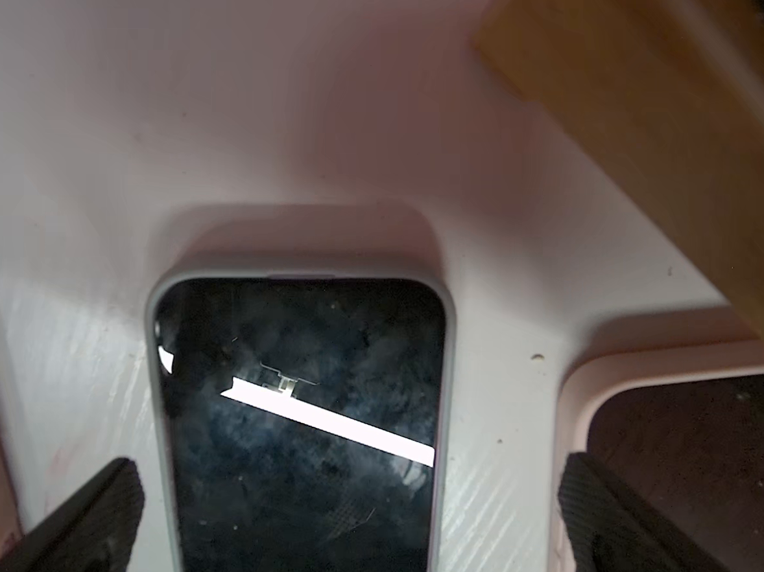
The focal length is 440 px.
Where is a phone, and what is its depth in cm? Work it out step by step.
Position in the image: (301, 365)
Opposite edges: (163, 445), (443, 445)
Size in the image = 443 − 163 = 280 px
Real size ≈ 7.8 cm
Depth = focal length × real size / size in the image = 440 × 7.8 / 280 = 12.3 cm
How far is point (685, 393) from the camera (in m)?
0.117
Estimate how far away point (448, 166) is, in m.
0.109
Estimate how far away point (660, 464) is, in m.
0.123
